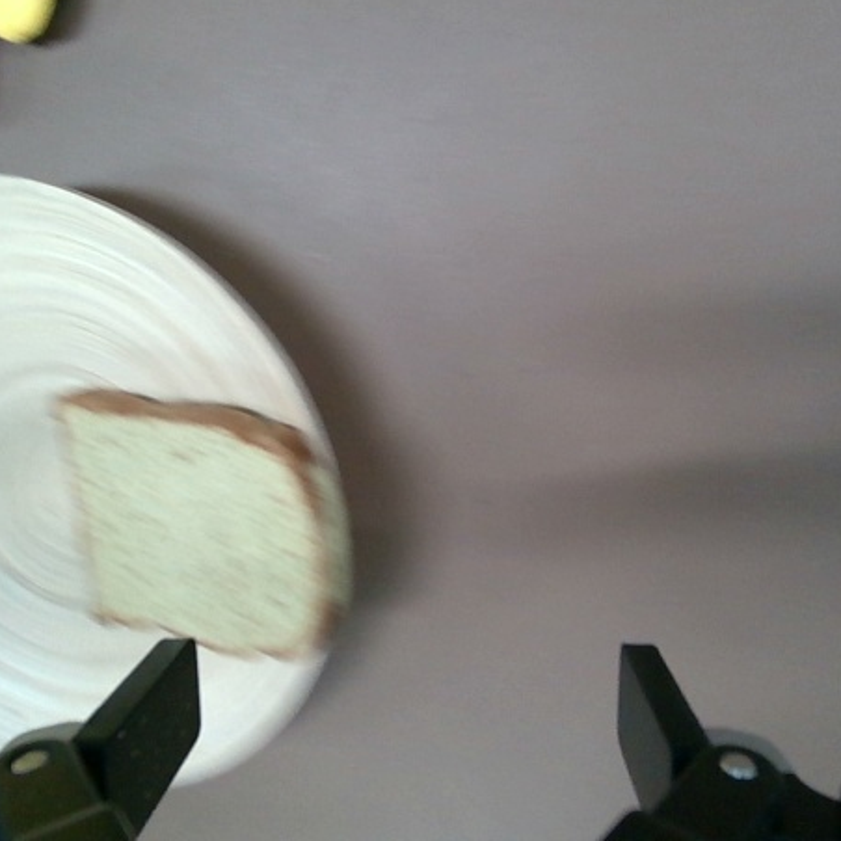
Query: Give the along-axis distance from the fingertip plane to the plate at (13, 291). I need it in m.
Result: Approximately 0.170 m.
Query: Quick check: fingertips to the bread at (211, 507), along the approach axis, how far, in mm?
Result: Around 141 mm forward.
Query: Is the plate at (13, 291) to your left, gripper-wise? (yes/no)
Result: yes
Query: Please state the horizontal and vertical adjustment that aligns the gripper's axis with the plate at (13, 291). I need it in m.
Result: It's 0.189 m left and 0.089 m up in the gripper's frame.
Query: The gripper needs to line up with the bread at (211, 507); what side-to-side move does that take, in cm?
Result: Just about 9.4 cm left.
